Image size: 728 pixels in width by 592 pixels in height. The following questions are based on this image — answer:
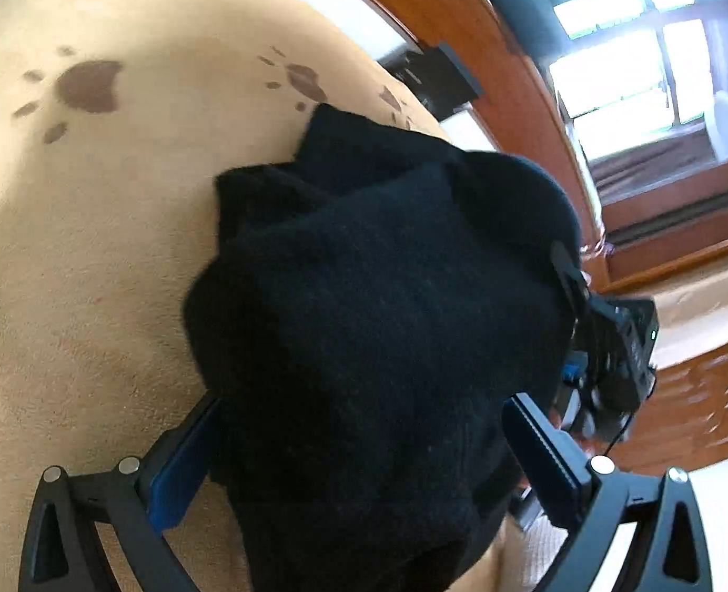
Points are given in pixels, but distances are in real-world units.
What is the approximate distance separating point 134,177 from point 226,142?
0.175ft

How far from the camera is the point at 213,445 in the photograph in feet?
0.297

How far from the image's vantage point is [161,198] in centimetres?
10.9

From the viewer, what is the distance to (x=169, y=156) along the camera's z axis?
0.114 metres

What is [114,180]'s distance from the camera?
93mm

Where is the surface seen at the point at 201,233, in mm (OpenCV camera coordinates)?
(-67, -26, 120)

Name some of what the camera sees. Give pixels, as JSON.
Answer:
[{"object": "tan blanket", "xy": [72, 237]}, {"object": "black knitted garment", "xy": [387, 338]}]

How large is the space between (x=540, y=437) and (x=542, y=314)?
121mm

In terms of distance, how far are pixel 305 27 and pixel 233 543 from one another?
1.211 ft

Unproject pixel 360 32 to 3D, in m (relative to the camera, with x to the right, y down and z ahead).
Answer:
(-0.005, -0.303, 0.282)

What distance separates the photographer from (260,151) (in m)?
0.154

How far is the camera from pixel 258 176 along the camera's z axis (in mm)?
138

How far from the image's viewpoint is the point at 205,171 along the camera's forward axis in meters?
0.127

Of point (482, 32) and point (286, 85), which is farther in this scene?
point (482, 32)

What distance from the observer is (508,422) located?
3.91 inches

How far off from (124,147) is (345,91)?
0.194 metres

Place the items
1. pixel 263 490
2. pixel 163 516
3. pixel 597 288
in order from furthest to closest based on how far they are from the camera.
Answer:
pixel 597 288 → pixel 263 490 → pixel 163 516

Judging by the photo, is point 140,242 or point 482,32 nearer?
point 140,242
